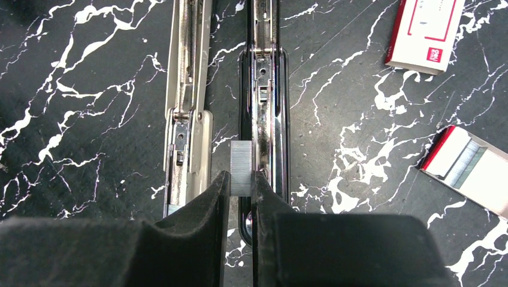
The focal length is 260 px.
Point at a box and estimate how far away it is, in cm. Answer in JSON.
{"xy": [428, 19], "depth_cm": 18.2}
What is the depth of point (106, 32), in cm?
21.5
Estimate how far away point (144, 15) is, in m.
0.21
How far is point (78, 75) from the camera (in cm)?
21.9
